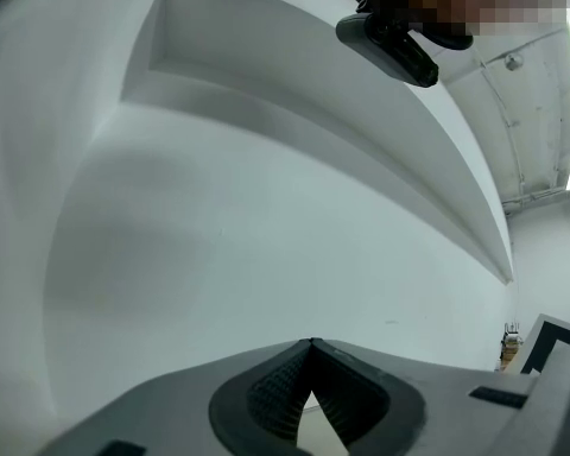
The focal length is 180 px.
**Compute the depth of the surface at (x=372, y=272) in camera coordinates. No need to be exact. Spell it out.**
Three hundred fifteen millimetres

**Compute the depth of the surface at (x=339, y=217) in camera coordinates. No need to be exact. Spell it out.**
Three hundred ten millimetres

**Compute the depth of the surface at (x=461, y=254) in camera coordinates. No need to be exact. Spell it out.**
Five hundred seventy-seven millimetres

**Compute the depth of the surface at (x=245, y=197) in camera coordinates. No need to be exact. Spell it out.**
Two hundred fifty-one millimetres

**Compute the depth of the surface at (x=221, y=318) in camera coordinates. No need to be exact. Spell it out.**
Two hundred millimetres

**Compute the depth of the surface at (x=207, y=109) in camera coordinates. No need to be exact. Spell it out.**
Two hundred fifty-eight millimetres

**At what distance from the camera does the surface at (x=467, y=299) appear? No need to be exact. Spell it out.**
Five hundred fifty-three millimetres

